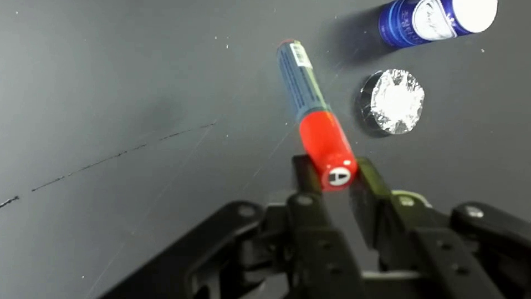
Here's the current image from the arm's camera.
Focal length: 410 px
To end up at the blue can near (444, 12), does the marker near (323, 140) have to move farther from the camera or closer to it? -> farther
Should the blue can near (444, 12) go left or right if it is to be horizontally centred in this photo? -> left
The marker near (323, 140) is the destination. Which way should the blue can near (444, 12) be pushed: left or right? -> left
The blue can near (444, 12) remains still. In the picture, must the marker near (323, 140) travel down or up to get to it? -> up
